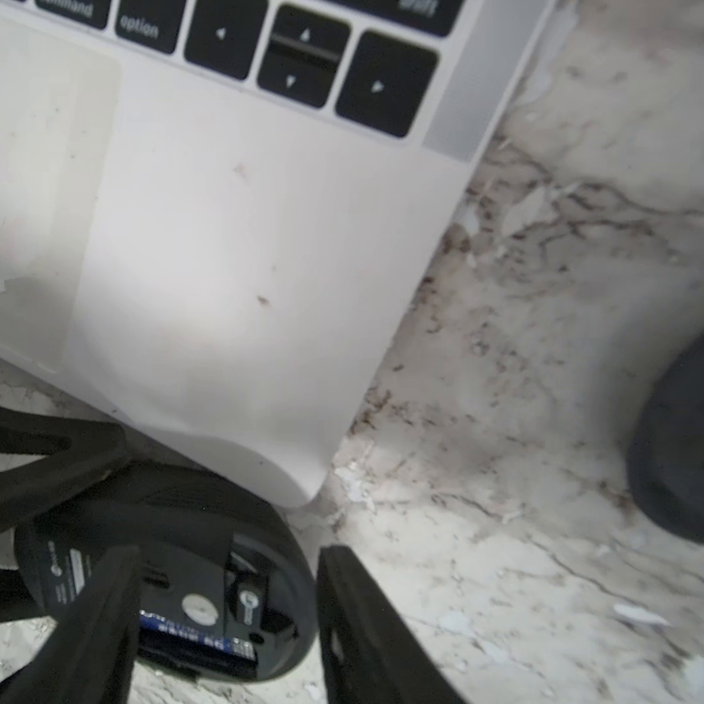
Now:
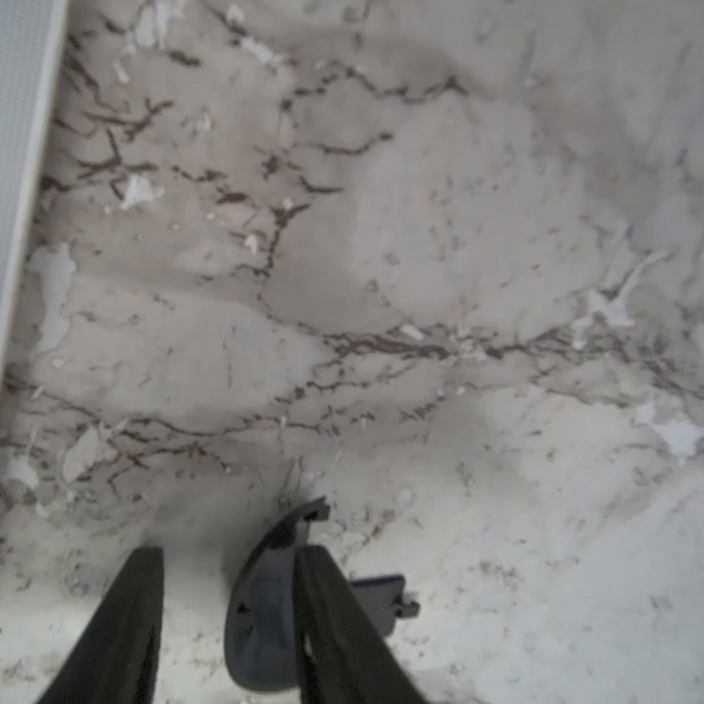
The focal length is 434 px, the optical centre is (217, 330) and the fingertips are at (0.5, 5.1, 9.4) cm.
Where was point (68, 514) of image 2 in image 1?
[493, 269]
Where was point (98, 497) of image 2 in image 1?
[526, 258]
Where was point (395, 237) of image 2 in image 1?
out of view
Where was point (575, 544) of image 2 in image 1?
out of view
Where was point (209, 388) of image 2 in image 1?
[679, 161]
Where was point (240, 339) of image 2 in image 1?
out of view
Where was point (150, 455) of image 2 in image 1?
[590, 224]
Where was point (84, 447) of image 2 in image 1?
[528, 205]
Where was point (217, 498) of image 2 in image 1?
[650, 289]
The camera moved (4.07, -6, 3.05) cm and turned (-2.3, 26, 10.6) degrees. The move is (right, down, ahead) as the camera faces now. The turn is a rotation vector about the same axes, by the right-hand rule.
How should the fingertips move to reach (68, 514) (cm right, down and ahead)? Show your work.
Same point in image 1: (493, 269)
Lens distortion: small
With the camera's turn undone = (493, 269) rotated by (2.3, -26, -10.6) degrees = (254, 235)
Shift in y = 235 - 514 = -279 px
Pixels from centre = 235 - 330 = -95 px
Depth = (focal length * move down - pixels from centre * move ahead) / shift = (434 * (-6) - (-95) * 3.05) / (-279) = (-2604 - (-289.75)) / (-279) = -2314.25 / (-279) = 8.3 cm
Right of the camera ≈ -2.8 cm
Down from the camera ≈ 3.3 cm
Offset = (right, down, depth) - fingertips = (-2.8, 3.3, 8.3) - (0.5, 5.1, 9.4) = (-3.3, -1.8, -1.1) cm
Is that point where the fingertips would close? no
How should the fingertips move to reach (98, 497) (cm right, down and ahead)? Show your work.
Same point in image 1: (526, 258)
Lens distortion: small
With the camera's turn undone = (526, 258) rotated by (2.3, -26, -10.6) degrees = (276, 223)
Shift in y = 223 - 497 = -274 px
Pixels from centre = 223 - 330 = -107 px
Depth = (focal length * move down - pixels from centre * move ahead) / shift = (434 * (-6) - (-107) * 3.05) / (-274) = (-2604 - (-326.35)) / (-274) = -2277.65 / (-274) = 8.3 cm
Right of the camera ≈ -2.3 cm
Down from the camera ≈ 3.0 cm
Offset = (right, down, depth) - fingertips = (-2.3, 3.0, 8.3) - (0.5, 5.1, 9.4) = (-2.8, -2.1, -1.1) cm
Is that point where the fingertips would close? no
